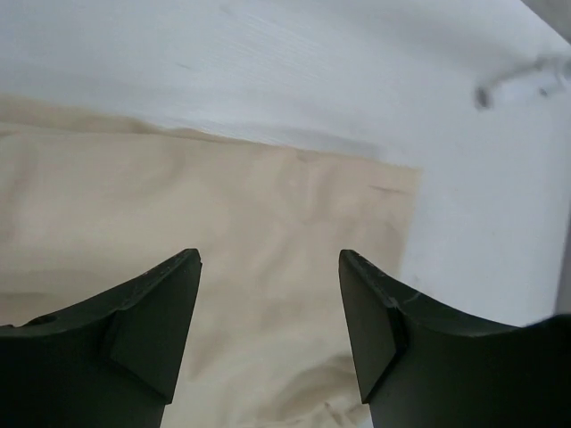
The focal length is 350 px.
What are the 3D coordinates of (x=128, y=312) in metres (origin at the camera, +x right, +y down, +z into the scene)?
(-0.037, 0.022, 0.082)

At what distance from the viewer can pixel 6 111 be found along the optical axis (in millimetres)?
236

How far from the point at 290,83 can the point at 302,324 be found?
0.782 feet

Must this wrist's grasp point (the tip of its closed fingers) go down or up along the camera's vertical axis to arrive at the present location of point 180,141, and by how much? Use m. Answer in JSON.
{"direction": "up", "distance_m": 0.079}

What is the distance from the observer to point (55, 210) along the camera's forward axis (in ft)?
0.818

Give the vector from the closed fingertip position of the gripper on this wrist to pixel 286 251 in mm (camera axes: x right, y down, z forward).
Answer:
(5, 15, 188)

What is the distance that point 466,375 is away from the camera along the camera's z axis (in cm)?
5.5

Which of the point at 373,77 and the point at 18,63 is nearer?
the point at 18,63

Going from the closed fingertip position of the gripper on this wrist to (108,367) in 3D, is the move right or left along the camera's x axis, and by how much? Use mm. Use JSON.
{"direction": "left", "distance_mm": 32}

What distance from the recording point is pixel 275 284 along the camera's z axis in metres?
0.334

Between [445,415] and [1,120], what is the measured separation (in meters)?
0.300

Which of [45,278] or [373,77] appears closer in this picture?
[45,278]

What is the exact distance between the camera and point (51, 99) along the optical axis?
0.247 meters

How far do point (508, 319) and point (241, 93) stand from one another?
53.7cm

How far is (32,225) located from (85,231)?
0.033m

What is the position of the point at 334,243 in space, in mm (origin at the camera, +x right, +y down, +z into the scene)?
(48, 26, 363)

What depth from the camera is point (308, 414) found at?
1.132 ft

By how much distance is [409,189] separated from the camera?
0.392 m

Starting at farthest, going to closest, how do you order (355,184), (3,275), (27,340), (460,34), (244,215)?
1. (460,34)
2. (355,184)
3. (244,215)
4. (3,275)
5. (27,340)

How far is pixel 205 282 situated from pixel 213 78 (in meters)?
0.176

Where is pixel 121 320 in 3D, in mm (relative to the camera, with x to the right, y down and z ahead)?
(-37, 23, 78)

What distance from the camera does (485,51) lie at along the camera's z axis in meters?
0.478

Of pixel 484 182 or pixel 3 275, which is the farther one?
pixel 484 182

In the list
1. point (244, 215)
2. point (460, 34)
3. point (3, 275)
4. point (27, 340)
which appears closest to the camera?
point (27, 340)

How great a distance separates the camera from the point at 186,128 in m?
0.292

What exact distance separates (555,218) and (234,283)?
595mm

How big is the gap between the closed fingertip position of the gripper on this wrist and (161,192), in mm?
163
